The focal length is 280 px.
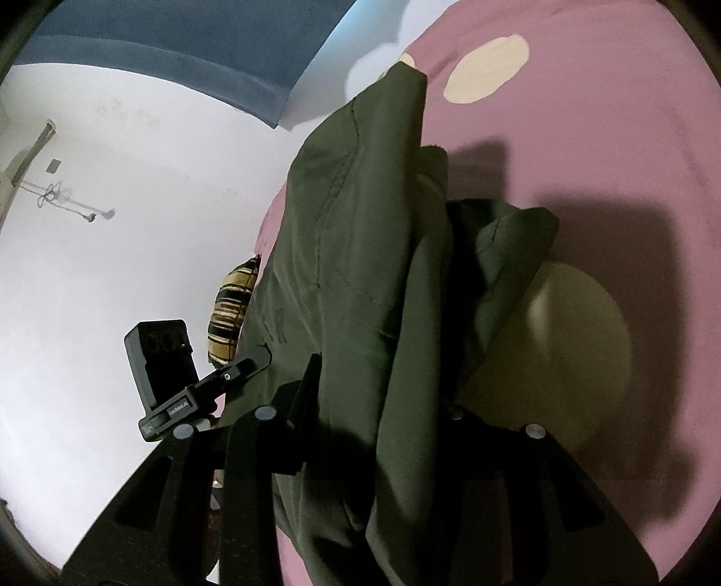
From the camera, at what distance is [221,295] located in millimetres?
847

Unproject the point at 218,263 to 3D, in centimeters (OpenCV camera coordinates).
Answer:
(-63.5, -17.9, 118.1)

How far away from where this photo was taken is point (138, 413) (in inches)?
36.54

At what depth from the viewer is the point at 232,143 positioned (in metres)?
0.86

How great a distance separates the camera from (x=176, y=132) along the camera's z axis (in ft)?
2.59

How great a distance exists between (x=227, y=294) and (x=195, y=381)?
2.026 ft

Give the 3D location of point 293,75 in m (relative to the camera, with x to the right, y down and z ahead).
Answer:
(-0.148, -0.549, 0.498)

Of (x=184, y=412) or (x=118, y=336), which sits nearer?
(x=184, y=412)

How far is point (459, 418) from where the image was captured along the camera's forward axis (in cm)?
7.8

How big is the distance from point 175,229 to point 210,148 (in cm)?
41.1

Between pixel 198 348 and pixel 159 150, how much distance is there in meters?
0.94

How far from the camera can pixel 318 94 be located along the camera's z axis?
61.5 centimetres

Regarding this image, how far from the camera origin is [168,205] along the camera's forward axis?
3.369ft

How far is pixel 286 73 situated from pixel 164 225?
3.012 ft

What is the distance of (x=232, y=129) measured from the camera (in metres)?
0.79

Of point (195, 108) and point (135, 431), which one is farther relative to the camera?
point (135, 431)

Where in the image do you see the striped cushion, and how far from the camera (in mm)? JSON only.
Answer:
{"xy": [232, 311], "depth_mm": 817}
